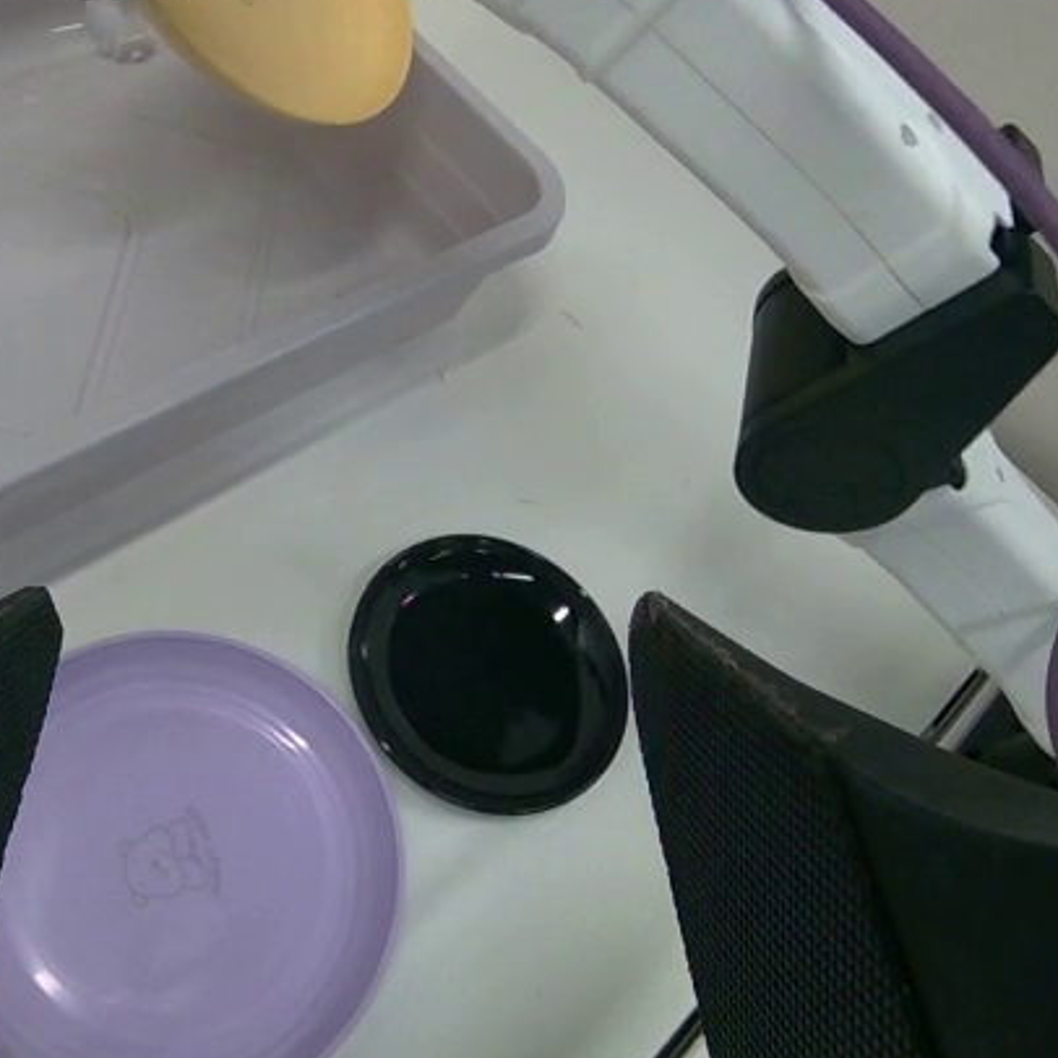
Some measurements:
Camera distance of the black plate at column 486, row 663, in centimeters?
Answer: 52.5 cm
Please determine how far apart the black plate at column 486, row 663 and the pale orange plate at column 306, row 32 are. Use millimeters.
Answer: 345 mm
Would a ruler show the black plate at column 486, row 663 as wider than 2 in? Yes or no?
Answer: yes
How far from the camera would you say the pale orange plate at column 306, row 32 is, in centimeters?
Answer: 54.2 cm
